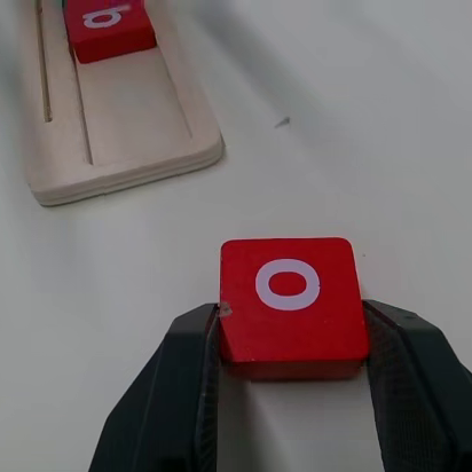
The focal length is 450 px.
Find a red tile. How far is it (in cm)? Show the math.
Pixel: (292, 320)
Opposite edges: (221, 308), (362, 308)
Size in pixels = 362 - 221 = 141 px
Physical size: about 3.0 cm
Distance = focal length * physical size / size in pixels = 450 * 3.0 / 141 = 9.6 cm
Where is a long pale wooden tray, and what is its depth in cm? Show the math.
Pixel: (127, 120)
Opposite edges: (26, 102), (204, 97)
Size in pixels = sqrt((204 - 26)^2 + (102 - 97)^2) = 178 px
Physical size: about 6.9 cm
Distance = focal length * physical size / size in pixels = 450 * 6.9 / 178 = 17.4 cm
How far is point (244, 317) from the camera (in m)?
0.096
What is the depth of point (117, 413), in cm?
6.6
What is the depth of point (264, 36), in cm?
20.5
